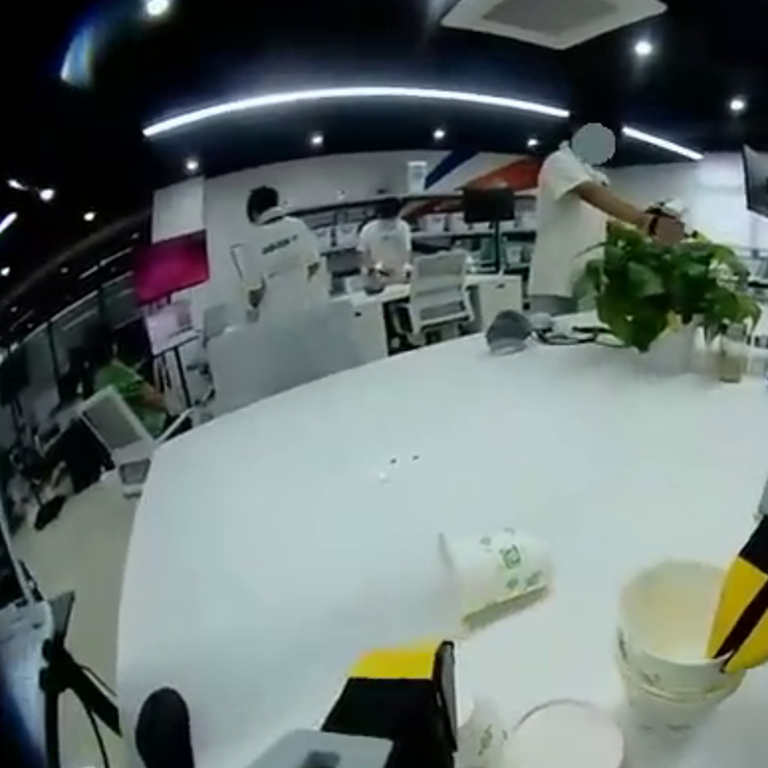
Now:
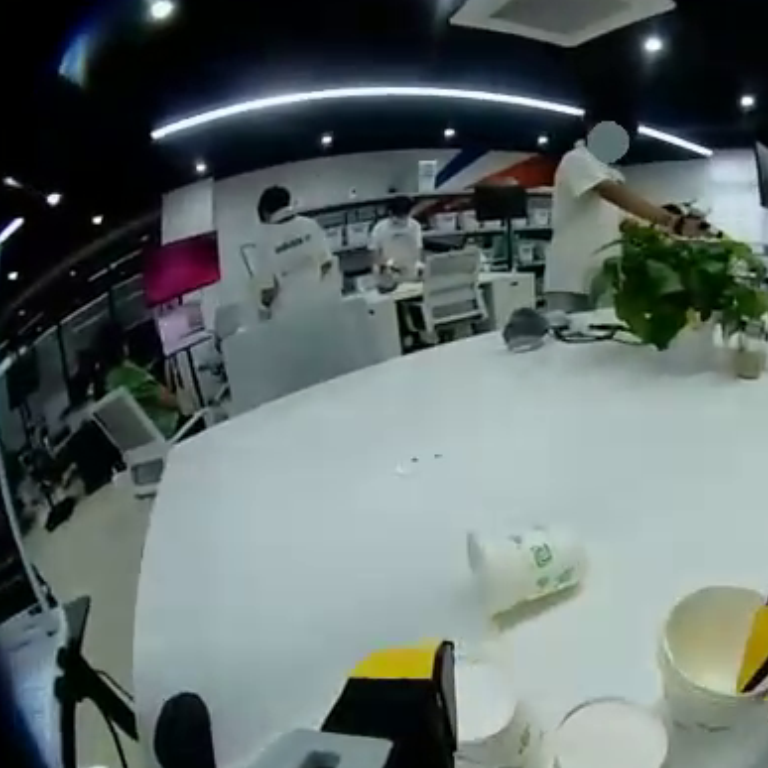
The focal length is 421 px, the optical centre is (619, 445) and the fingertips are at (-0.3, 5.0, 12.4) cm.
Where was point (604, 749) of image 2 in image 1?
[557, 752]
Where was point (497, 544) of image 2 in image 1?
[468, 546]
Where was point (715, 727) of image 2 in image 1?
[678, 726]
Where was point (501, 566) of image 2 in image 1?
[471, 568]
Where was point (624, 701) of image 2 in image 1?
[579, 703]
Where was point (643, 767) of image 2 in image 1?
out of view
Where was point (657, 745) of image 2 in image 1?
[613, 747]
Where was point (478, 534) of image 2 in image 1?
[450, 535]
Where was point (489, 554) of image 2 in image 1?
[459, 556]
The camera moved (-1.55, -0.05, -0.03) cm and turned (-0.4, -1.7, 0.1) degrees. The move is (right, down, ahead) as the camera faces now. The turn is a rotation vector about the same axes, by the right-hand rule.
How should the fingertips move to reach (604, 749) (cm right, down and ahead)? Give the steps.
Same point in image 1: (557, 752)
Lens distortion: too large to triangulate
Depth ~ 15.6 cm
Right of the camera ~ -0.7 cm
Down from the camera ~ 13.9 cm
Offset = (right, down, depth) - fingertips = (-0.7, 13.9, 15.6) - (-0.3, 5.0, 12.4) = (-0.4, 8.9, 3.2) cm
Would closing now pinch that exact spot? no
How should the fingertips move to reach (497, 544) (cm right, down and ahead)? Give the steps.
Same point in image 1: (468, 546)
Lens distortion: too large to triangulate
Depth ~ 30.3 cm
Right of the camera ~ -9.2 cm
Down from the camera ~ 7.5 cm
Offset = (right, down, depth) - fingertips = (-9.2, 7.5, 30.3) - (-0.3, 5.0, 12.4) = (-8.9, 2.5, 17.9) cm
Would closing now pinch that exact spot? no
